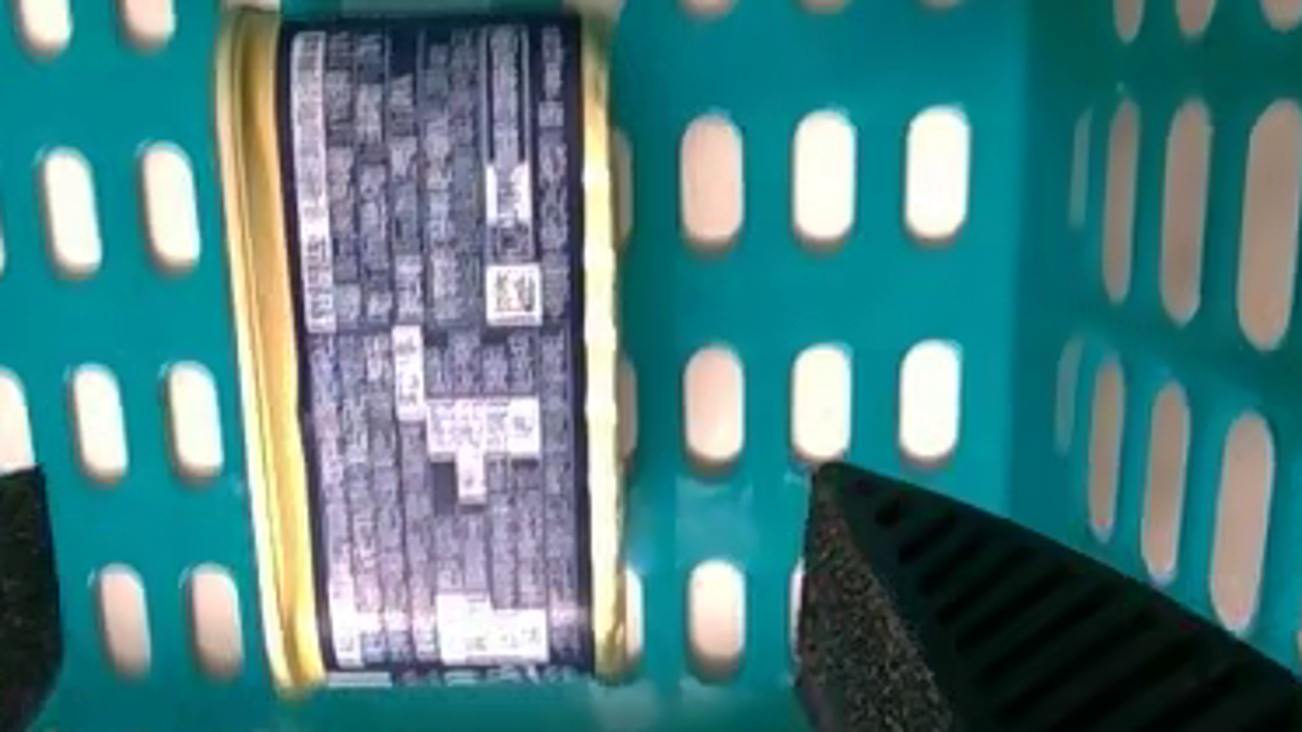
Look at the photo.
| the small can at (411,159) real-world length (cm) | 9 |
